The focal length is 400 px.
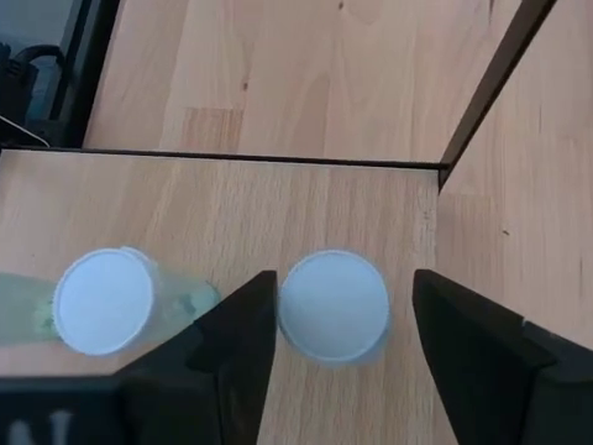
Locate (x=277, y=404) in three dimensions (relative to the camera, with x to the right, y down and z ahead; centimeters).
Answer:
(-0.7, 6.7, 14.7)

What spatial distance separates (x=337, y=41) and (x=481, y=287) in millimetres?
159

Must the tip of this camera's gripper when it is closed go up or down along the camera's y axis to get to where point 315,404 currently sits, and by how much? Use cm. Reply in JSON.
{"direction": "down", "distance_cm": 4.8}

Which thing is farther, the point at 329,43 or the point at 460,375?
the point at 329,43

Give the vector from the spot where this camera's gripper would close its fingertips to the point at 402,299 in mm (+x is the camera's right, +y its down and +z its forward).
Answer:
(24, 11, 42)

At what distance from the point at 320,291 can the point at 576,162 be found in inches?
6.98

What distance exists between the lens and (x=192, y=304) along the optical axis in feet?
0.47

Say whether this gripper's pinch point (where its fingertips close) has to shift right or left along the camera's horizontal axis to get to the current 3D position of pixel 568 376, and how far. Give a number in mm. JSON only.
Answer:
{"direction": "right", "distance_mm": 24}

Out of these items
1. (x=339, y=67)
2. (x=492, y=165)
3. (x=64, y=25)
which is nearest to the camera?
(x=492, y=165)

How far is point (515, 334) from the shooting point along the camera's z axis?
0.07m

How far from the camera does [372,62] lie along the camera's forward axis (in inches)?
8.97

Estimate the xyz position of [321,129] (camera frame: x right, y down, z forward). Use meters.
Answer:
(0.014, -0.052, 0.222)

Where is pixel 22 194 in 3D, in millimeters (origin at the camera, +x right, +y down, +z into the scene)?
(-122, -12, 185)

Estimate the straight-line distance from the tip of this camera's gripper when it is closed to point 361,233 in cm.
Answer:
5.3

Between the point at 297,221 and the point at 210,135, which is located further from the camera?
the point at 210,135

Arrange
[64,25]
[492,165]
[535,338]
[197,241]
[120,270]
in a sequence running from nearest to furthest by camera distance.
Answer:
[535,338], [120,270], [197,241], [492,165], [64,25]

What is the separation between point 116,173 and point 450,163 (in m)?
0.14

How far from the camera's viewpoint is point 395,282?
5.99 inches

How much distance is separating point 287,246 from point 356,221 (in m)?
0.03

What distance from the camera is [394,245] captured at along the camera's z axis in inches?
6.13

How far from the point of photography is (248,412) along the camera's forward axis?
0.08m

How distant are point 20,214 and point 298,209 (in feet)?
0.41

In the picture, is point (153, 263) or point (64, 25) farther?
point (64, 25)

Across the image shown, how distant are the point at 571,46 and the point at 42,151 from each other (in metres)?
0.28

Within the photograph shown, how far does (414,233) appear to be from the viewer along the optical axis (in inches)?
6.13

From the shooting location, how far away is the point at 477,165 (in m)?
0.20

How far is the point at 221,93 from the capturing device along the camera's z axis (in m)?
0.24
